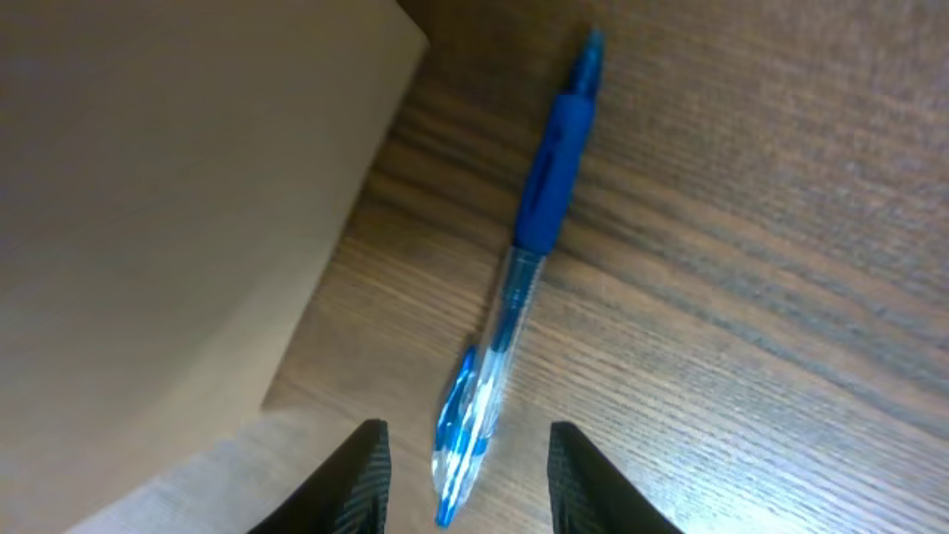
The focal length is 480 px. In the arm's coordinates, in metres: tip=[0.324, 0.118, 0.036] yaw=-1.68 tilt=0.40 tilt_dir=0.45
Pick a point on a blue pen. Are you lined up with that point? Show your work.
Blue pen: at (476, 393)
Going straight down, the gripper lands at: (504, 374)
Offset right in the picture ~ -0.008 m
Offset up in the picture ~ -0.006 m
Picture right, in the arm's axes = (cos(yaw), sin(yaw)) = (cos(-1.68), sin(-1.68)) = (-0.109, -0.994)
Picture up, in the arm's axes = (-sin(yaw), cos(yaw)) = (0.994, -0.109)
Move = offset right * picture right + offset up * picture up = -0.008 * (-0.109, -0.994) + (-0.006) * (0.994, -0.109) = (-0.005, 0.009) m
New position = tip + move = (0.324, 0.118) + (-0.005, 0.009) = (0.319, 0.127) m
Length of the move = sqrt((-0.005)**2 + 0.009**2) = 0.010 m
Lined up (within 0.02 m)? 0.010 < 0.02, so yes
